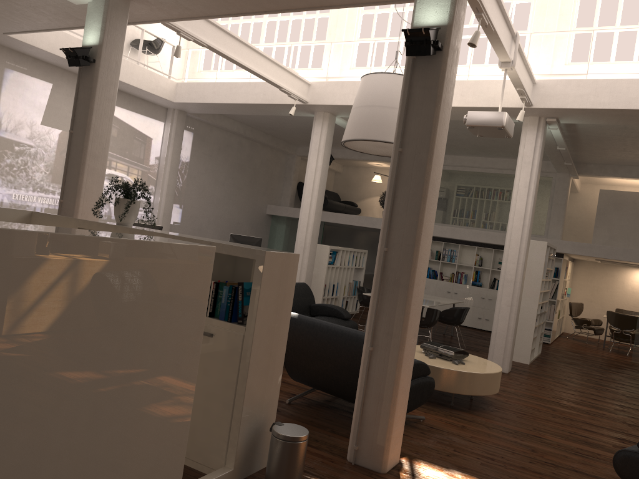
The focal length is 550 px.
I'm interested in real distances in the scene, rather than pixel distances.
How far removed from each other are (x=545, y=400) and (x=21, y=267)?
845cm

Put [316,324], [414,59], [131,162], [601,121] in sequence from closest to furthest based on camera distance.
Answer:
[414,59] → [316,324] → [601,121] → [131,162]

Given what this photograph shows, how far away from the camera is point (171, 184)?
50.5ft

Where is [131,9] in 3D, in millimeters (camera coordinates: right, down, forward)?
(-2755, -3387, 8129)

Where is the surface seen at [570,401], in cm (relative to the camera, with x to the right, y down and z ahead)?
(412, 267, 910)

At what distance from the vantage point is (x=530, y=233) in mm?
10835

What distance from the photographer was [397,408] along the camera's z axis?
516 centimetres

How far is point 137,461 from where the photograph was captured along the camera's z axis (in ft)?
11.5

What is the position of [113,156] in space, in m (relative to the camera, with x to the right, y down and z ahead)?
(-5.22, -2.09, 14.01)

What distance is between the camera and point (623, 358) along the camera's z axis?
1523 centimetres

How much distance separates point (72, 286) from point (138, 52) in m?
12.9

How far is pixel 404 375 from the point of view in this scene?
523 centimetres

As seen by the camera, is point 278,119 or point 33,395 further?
point 278,119

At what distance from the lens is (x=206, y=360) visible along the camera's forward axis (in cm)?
466

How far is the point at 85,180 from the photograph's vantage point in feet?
24.5

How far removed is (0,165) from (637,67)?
41.8 feet

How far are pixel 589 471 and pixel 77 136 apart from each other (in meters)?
7.48

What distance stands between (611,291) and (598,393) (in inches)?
402

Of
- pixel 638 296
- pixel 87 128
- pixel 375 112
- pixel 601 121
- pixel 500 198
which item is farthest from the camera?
pixel 638 296

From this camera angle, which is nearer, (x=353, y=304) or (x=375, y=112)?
(x=375, y=112)

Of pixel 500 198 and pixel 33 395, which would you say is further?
pixel 500 198

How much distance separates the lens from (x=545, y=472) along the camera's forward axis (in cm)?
577

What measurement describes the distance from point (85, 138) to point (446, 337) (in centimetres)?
1020
